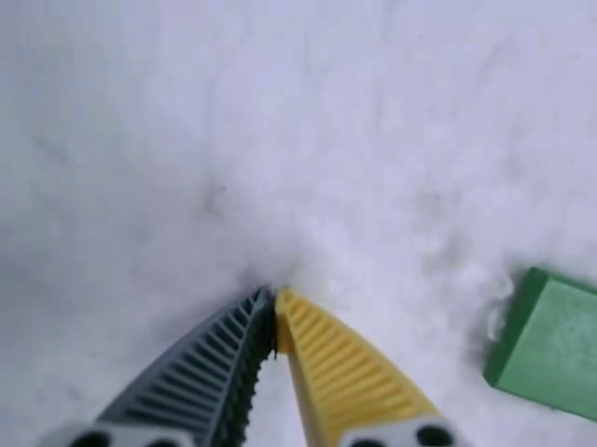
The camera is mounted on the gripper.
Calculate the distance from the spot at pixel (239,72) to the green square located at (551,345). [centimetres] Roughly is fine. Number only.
11
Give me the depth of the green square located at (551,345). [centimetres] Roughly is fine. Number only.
11
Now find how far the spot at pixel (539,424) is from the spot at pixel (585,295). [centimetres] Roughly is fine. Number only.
5
